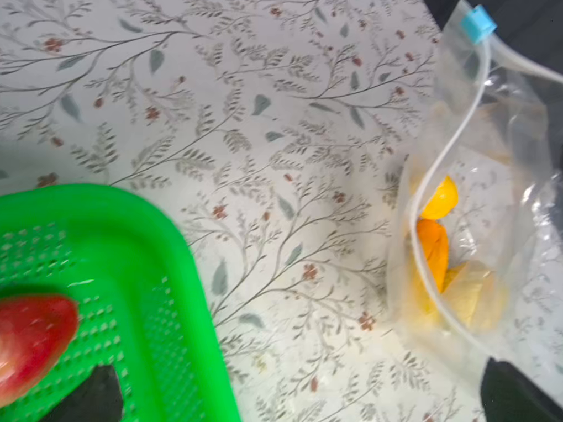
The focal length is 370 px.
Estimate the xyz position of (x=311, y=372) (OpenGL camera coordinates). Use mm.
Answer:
(29, -136, -353)

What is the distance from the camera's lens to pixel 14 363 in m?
0.24

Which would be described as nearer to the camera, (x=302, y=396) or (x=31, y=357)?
(x=31, y=357)

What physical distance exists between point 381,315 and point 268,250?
13.7 cm

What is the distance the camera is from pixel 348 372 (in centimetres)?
36.6

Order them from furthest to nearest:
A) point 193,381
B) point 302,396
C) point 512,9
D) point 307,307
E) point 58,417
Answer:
1. point 512,9
2. point 307,307
3. point 302,396
4. point 193,381
5. point 58,417

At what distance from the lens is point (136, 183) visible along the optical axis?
34.6 centimetres

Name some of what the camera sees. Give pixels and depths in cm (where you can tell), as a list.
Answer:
- light-blue slider (478, 25): 16.4 cm
- zipper (455, 138)

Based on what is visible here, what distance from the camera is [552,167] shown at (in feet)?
0.65

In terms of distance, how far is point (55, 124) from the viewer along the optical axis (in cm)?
33.5

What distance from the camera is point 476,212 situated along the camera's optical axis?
494 millimetres

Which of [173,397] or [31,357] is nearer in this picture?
[31,357]

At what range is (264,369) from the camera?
340 mm

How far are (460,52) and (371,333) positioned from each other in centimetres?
28.0

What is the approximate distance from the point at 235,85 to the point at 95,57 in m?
0.14

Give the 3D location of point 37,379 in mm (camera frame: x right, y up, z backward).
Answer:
(-153, -98, -256)

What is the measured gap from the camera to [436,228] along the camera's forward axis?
1.352 ft

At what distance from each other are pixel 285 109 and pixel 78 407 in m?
0.38
